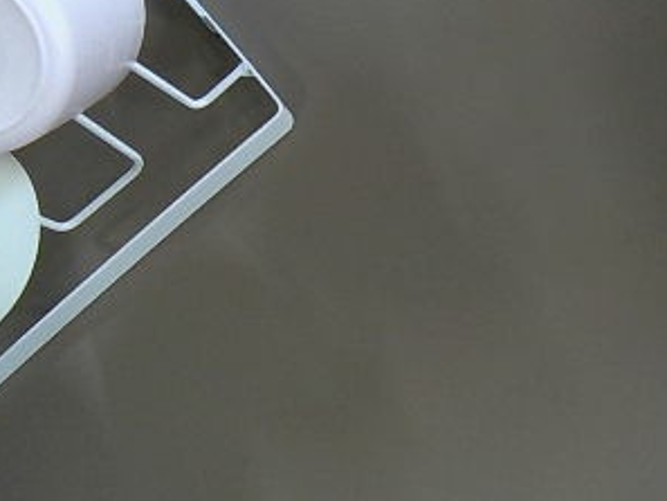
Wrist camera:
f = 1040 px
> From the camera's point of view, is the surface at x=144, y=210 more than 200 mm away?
yes
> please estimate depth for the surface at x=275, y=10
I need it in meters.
0.450 m
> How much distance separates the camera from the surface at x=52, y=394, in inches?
17.2 in
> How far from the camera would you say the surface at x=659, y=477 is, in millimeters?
362 mm
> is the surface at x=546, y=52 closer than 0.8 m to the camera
yes
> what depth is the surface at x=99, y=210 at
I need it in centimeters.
44.9 cm
